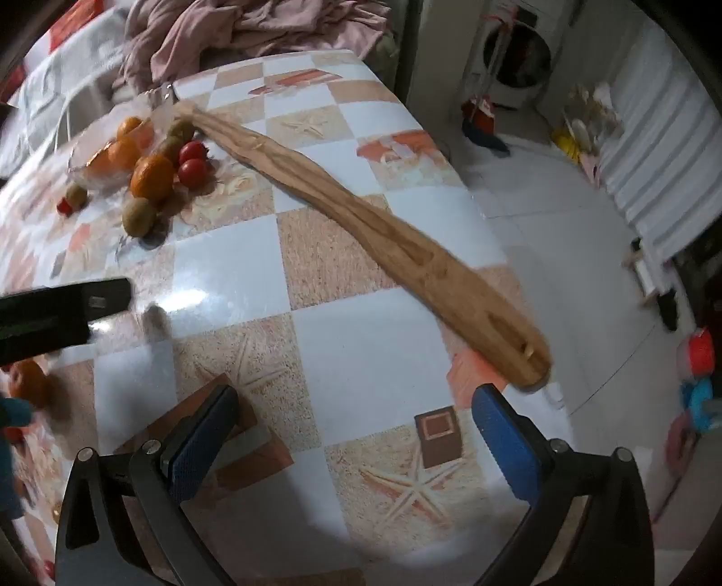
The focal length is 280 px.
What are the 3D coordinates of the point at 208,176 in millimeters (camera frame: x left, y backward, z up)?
(104, -163, 94)

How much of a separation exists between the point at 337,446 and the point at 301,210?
0.414 feet

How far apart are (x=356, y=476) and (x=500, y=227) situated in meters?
1.07

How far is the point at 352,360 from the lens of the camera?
0.12 metres

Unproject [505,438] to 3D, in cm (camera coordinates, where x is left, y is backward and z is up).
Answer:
(-5.1, -7.6, -4.4)

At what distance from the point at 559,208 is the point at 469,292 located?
138.1 centimetres

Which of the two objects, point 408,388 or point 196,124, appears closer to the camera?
point 408,388

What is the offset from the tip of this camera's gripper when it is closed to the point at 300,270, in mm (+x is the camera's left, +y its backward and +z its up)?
(28, -8, 55)

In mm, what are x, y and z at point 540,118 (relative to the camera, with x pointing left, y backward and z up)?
(-1456, -1421, 1483)

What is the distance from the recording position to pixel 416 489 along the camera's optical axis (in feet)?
0.33

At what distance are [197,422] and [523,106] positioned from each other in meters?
2.29

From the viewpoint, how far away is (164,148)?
0.491 ft

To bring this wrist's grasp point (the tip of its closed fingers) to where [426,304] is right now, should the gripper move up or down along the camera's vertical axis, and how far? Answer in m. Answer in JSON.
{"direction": "up", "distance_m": 0.038}

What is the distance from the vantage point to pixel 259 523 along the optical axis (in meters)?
0.09

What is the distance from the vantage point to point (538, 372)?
0.11 metres

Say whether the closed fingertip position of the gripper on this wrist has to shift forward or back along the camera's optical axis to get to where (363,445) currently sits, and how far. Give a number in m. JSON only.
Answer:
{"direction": "back", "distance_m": 0.022}

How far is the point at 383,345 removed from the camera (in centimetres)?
12.5

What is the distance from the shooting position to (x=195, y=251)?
0.455ft

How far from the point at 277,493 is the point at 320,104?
288mm

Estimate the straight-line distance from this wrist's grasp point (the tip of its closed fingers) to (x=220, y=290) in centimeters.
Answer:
8.3

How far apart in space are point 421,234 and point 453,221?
3.3 cm

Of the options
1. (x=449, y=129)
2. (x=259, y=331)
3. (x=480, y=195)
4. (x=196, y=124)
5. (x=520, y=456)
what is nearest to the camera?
(x=520, y=456)

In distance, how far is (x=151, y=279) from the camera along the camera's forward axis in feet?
0.43

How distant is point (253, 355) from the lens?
0.12m

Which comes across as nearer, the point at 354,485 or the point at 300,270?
the point at 354,485

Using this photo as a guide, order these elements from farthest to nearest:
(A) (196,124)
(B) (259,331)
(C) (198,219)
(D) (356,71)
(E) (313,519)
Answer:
1. (D) (356,71)
2. (A) (196,124)
3. (C) (198,219)
4. (B) (259,331)
5. (E) (313,519)

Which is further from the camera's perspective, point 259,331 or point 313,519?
point 259,331
